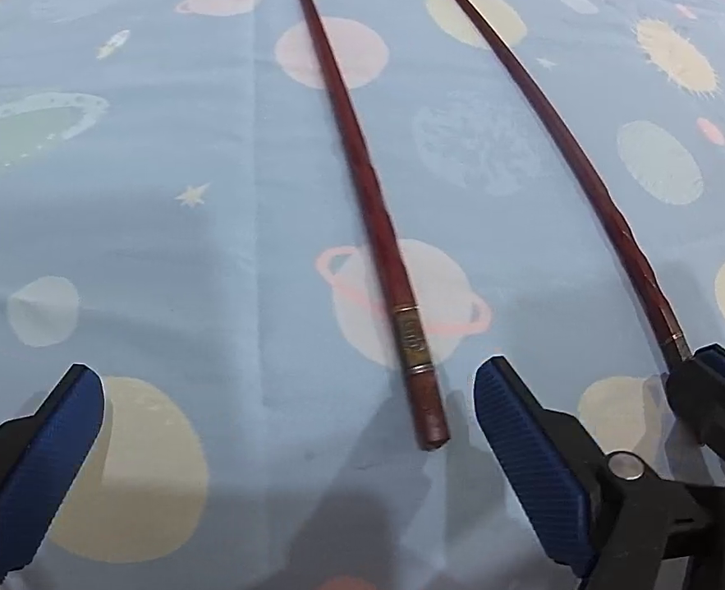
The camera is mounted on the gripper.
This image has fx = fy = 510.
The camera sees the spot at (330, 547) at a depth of 11.6 centimetres.
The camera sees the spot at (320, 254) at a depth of 15.0 centimetres.
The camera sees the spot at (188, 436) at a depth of 12.2 centimetres.
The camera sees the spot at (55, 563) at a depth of 10.0 centimetres.
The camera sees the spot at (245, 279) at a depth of 14.3 centimetres.
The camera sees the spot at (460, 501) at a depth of 12.5 centimetres.
